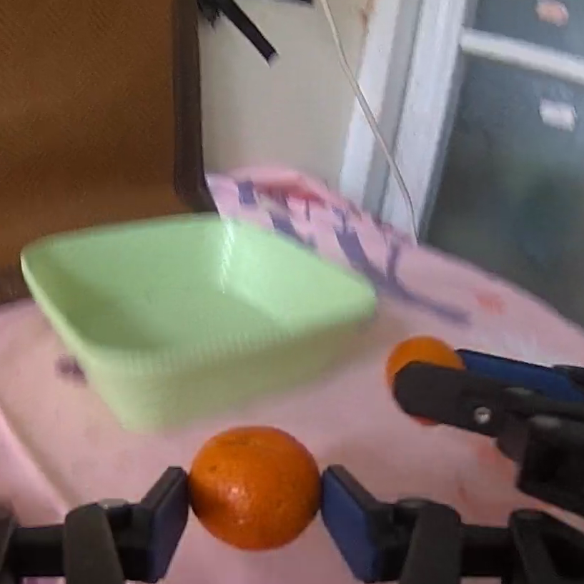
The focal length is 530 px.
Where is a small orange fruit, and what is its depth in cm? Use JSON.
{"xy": [255, 481], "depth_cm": 13.6}
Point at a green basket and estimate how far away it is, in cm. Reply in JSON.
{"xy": [184, 317], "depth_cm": 35.9}
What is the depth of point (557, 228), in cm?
52.1
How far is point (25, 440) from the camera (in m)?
0.238
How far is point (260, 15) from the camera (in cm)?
48.7
